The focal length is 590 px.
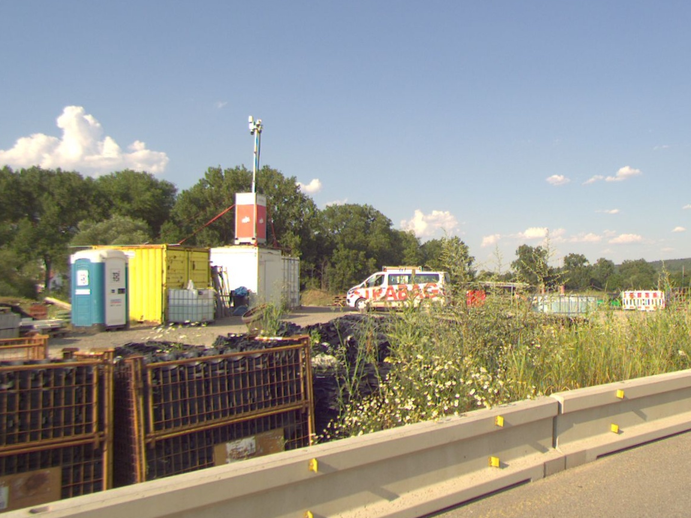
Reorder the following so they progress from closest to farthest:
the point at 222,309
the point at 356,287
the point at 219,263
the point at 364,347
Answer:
the point at 364,347 < the point at 222,309 < the point at 219,263 < the point at 356,287

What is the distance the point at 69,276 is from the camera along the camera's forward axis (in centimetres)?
1841

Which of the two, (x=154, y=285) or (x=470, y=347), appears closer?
(x=470, y=347)

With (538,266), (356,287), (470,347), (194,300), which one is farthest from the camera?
(356,287)

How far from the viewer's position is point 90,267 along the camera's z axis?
18074 mm

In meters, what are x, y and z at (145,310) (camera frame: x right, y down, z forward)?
(-6.55, 1.65, 20.89)

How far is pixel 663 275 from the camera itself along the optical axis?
7114 mm

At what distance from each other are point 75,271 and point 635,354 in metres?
16.2

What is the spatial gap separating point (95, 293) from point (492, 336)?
15304 millimetres

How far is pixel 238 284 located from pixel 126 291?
19.8 ft

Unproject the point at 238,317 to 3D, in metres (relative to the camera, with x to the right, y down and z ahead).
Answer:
(-4.02, 2.14, 23.53)

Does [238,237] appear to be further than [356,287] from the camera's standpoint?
No

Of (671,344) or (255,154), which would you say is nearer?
(671,344)

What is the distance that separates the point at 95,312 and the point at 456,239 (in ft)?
49.5

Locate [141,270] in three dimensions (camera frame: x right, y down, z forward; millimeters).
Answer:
(-6712, 380, 20967)

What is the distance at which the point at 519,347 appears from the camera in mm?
5546

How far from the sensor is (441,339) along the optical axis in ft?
16.2

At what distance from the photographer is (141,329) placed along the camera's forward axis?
18248mm

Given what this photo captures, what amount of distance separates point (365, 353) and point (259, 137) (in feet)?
72.5

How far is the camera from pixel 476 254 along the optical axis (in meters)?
5.66

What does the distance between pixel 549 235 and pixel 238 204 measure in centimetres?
2336

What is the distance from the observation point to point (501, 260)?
18.5ft

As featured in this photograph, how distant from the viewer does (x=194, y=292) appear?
65.8ft
